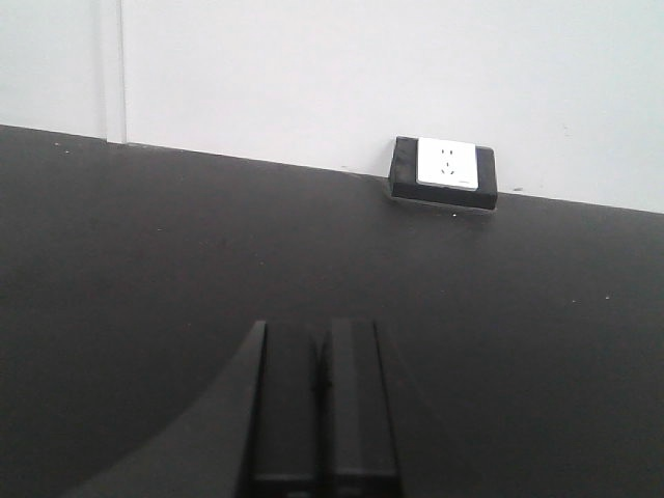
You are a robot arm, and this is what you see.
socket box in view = yes
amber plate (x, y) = no amber plate in view
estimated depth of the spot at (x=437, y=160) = 75 centimeters
